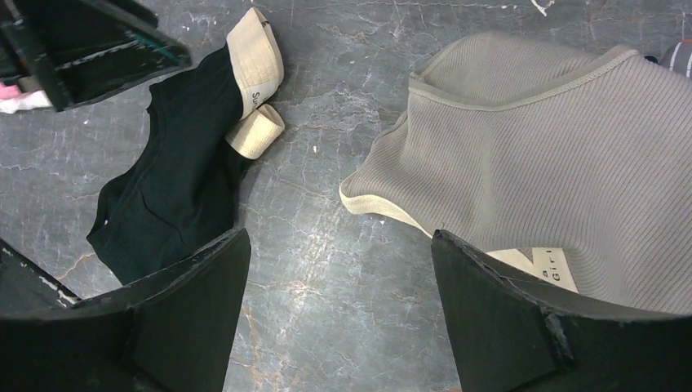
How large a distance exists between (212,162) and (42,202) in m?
0.256

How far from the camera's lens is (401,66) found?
0.266 m

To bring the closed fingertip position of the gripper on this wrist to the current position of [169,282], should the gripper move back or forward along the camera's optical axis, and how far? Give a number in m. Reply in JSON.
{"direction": "back", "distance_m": 0.061}

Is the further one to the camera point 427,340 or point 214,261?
point 427,340

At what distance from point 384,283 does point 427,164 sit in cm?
9.7

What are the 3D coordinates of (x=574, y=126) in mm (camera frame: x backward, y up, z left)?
(-168, 34, -111)

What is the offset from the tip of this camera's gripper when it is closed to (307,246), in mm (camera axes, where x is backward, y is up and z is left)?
(-126, -21, 27)

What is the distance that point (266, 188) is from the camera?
0.293 m

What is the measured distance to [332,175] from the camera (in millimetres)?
275

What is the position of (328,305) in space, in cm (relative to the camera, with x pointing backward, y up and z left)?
(-26.6, -8.1, 1.2)

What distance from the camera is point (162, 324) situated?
3.04 inches

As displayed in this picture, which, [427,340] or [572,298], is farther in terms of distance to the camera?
[427,340]

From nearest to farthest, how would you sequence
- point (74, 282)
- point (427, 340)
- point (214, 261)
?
1. point (214, 261)
2. point (427, 340)
3. point (74, 282)

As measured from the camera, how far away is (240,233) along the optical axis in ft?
0.454

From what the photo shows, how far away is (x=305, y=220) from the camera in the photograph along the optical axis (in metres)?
0.278

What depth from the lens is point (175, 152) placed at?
0.274 meters

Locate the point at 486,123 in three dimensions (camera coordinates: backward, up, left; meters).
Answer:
(-0.194, 0.040, -0.079)

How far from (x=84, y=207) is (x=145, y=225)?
123mm

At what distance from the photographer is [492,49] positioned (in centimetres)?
22.0

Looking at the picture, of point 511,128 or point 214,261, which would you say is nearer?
point 214,261

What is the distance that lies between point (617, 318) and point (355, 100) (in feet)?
0.801

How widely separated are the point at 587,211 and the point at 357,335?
0.556 feet

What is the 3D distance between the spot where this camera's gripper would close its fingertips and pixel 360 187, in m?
0.062

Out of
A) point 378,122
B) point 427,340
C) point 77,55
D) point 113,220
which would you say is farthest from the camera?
point 113,220

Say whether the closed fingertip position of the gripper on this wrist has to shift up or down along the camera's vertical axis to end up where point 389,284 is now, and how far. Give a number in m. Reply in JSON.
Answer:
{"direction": "down", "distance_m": 0.046}

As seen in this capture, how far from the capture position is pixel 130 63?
21.4 centimetres

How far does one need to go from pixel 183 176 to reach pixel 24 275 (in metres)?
0.268
